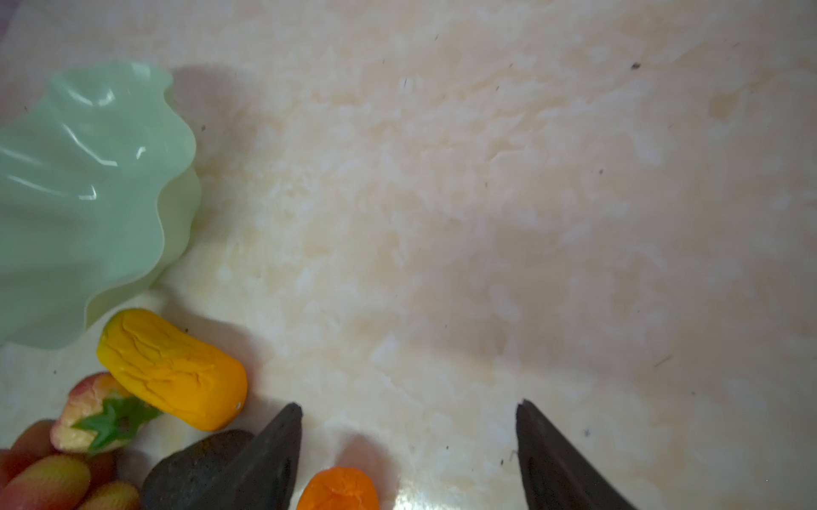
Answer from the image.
Compared with the mint-green fruit bowl seen at (100, 190), the small orange seen at (341, 487) sits to the right in the photo.
The depth of the mint-green fruit bowl seen at (100, 190) relative to the small orange seen at (341, 487), from the camera's perspective: farther.
In this shot, the vertical image direction of the small orange seen at (341, 487) with respect to the mint-green fruit bowl seen at (100, 190) is down.
